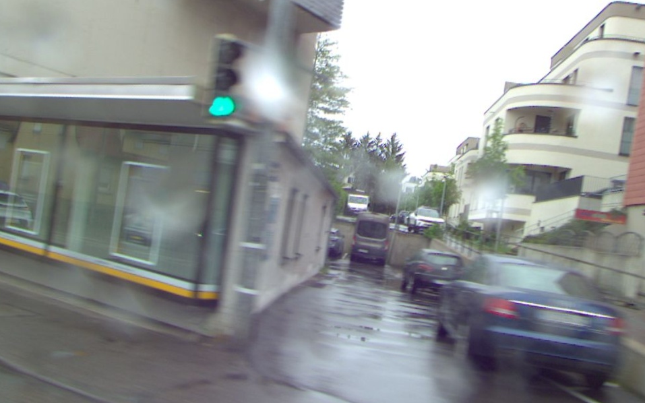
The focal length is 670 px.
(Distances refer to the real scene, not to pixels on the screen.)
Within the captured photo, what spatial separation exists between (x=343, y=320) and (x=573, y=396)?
4318 millimetres

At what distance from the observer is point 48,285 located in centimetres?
1019

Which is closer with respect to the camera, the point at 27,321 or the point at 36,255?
the point at 27,321

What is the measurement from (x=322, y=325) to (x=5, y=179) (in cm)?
693

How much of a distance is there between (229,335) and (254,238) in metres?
1.30

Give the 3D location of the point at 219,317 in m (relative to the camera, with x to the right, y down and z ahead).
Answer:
(-1.24, 1.34, 7.95)

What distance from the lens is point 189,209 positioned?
9558 millimetres

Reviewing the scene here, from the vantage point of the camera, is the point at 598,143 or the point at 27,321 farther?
the point at 598,143

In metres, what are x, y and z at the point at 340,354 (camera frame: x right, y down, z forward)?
(0.22, 1.82, 8.15)

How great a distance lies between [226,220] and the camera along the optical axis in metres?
7.85

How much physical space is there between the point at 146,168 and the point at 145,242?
186 centimetres

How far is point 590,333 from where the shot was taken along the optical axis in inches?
286

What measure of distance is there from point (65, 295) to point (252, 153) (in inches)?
156

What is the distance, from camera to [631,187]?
85.3 ft

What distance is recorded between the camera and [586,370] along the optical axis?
23.5ft

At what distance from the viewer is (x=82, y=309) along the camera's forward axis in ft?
29.5

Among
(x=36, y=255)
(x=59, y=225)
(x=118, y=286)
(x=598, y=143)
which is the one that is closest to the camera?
(x=118, y=286)

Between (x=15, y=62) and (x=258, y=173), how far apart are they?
825 centimetres

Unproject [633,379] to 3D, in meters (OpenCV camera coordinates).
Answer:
(3.90, 2.16, 8.19)

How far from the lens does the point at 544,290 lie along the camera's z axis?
790 centimetres

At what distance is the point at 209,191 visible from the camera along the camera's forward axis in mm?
7692

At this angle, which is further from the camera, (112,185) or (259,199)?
(112,185)

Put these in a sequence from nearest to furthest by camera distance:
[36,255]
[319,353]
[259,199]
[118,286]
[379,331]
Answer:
[259,199], [319,353], [118,286], [36,255], [379,331]
